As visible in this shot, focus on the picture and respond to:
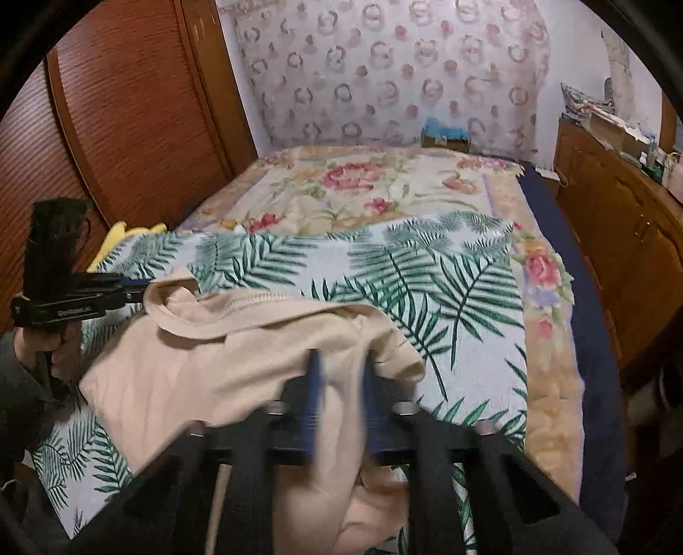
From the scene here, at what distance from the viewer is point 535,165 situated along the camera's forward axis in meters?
1.36

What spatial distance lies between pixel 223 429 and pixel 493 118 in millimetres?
1987

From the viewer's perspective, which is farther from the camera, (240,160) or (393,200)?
(240,160)

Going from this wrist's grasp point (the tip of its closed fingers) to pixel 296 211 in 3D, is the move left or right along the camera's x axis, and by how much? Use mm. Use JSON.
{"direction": "left", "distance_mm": 153}

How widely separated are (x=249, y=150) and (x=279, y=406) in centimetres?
208.6

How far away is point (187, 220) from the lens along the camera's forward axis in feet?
3.15

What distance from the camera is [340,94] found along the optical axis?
149.4cm

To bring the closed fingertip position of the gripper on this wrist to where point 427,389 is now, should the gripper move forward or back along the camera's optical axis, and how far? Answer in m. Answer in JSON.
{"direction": "forward", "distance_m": 0.054}

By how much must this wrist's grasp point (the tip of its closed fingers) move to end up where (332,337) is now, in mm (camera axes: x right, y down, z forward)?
(-5, -11, 18)

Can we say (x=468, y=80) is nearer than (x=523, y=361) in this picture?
No

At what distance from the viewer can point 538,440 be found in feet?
1.06

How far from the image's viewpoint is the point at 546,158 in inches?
50.12

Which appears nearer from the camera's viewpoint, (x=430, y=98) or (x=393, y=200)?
(x=393, y=200)

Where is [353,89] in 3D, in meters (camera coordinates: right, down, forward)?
(0.098, -1.388, 1.443)

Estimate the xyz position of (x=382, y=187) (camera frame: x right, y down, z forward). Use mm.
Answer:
(160, -390, 937)

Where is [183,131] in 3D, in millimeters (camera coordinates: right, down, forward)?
(-663, -682, 837)

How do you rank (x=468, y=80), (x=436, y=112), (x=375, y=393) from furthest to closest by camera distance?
(x=436, y=112) → (x=468, y=80) → (x=375, y=393)

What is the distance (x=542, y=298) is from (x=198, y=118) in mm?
1430

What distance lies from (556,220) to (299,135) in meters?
1.86

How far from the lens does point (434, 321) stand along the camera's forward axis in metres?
0.22

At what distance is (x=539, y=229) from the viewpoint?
0.67 meters

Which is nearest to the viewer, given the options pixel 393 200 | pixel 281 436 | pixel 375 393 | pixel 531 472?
pixel 531 472

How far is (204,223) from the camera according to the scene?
92.3 centimetres

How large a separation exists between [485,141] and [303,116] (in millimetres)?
1336

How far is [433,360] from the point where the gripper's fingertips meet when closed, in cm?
10.1

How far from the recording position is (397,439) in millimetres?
72

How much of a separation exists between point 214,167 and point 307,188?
0.50 metres
